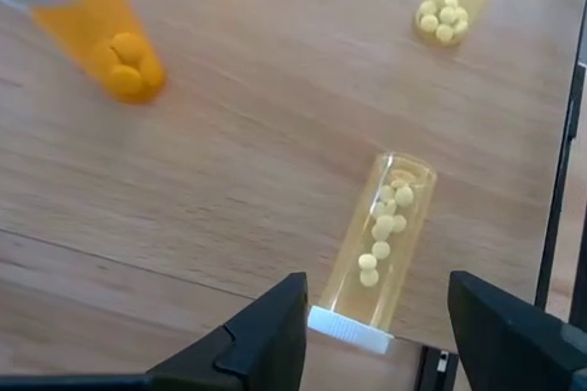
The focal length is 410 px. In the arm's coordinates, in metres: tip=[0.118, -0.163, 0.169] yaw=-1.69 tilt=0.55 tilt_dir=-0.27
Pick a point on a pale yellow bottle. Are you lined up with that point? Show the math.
Pale yellow bottle: pixel (353, 311)
Spot straight below the gripper: (367, 288)
Gap right in the picture ≈ -0.005 m
Gap up in the picture ≈ -0.008 m
Picture right, in the arm's axes = (cos(yaw), sin(yaw)) = (cos(-1.69), sin(-1.69)) = (-0.119, -0.993)
Picture up, in the arm's axes = (-sin(yaw), cos(yaw)) = (0.993, -0.119)
Move = gap right × picture right + gap up × picture up = -0.005 × (-0.119, -0.993) + (-0.008) × (0.993, -0.119) = (-0.007, 0.006) m
New position = tip + move = (0.118, -0.163) + (-0.007, 0.006) = (0.111, -0.157) m
Distance to move = √((-0.007)² + 0.006²) = 0.009 m
Lined up (within 0.02 m)? 0.009 < 0.02, so yes
